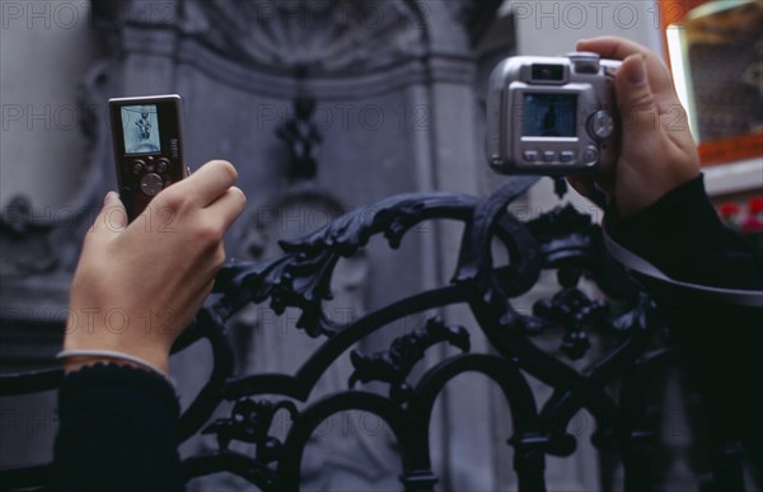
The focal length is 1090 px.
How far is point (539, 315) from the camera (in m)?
1.015
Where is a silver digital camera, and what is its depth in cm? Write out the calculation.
Pixel: (552, 115)
Opposite edges: (487, 132), (613, 98)
Size in the image = √((613 - 487)² + (132 - 98)²) = 131 px
True size ≈ 9.9 cm
Distance from the camera = focal length · true size / size in the image = 1090 · 9.9 / 131 = 82.4 cm
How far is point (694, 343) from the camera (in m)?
0.717
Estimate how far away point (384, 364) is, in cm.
95.3
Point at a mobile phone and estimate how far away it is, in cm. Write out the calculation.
Pixel: (146, 148)
Opposite edges: (136, 216), (150, 95)
Size in the image = √((150 - 136)² + (216 - 95)²) = 122 px
True size ≈ 8.8 cm
Distance from the camera = focal length · true size / size in the image = 1090 · 8.8 / 122 = 78.6 cm
